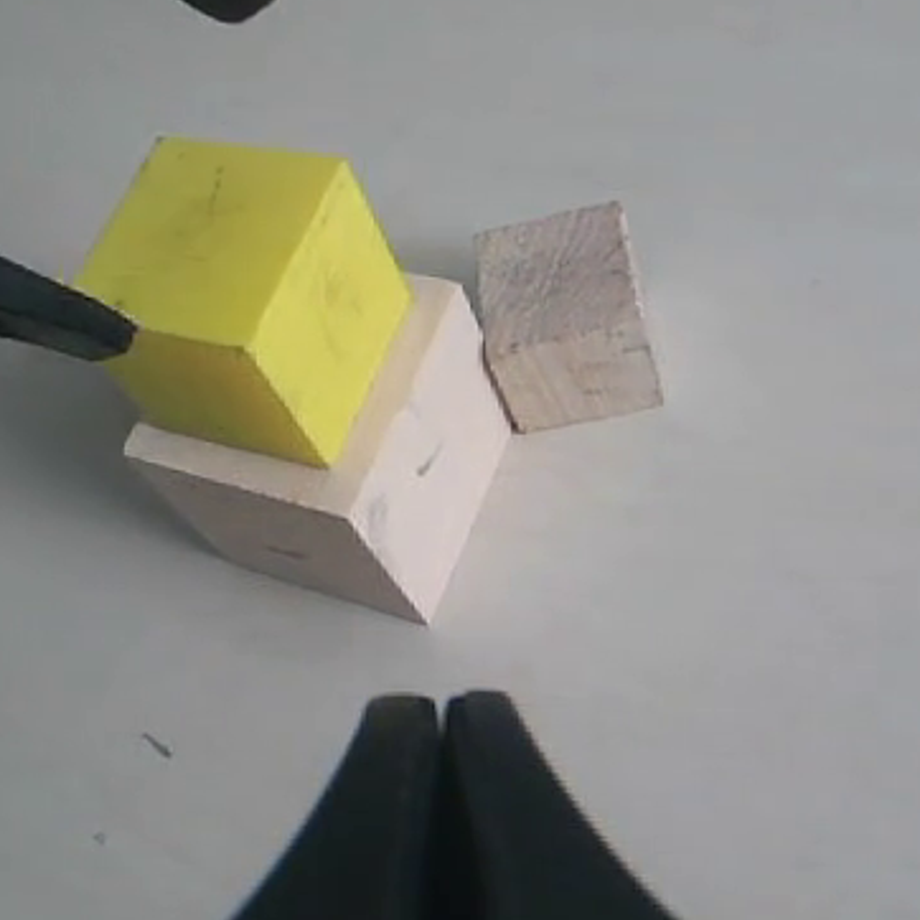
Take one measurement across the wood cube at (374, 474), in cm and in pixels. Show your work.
Actual size ≈ 10.6 cm
Edges: (222, 556), (500, 407)
Size in the image = sqrt((500 - 222)^2 + (556 - 407)^2) = 315 px
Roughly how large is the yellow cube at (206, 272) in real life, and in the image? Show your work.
Actual size ≈ 8.2 cm
Edges: (108, 226), (384, 356)
Size in the image = sqrt((384 - 108)^2 + (356 - 226)^2) = 305 px
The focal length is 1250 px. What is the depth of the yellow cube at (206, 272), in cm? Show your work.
Depth = focal length * actual size / size in the image = 1250 * 8.2 / 305 = 33.6 cm
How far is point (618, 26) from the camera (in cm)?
51.7
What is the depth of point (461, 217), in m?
0.490
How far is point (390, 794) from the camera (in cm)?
9.5
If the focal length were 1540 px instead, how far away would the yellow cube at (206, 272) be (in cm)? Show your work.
Depth = focal length * actual size / size in the image = 1540 * 8.2 / 305 = 41.4 cm
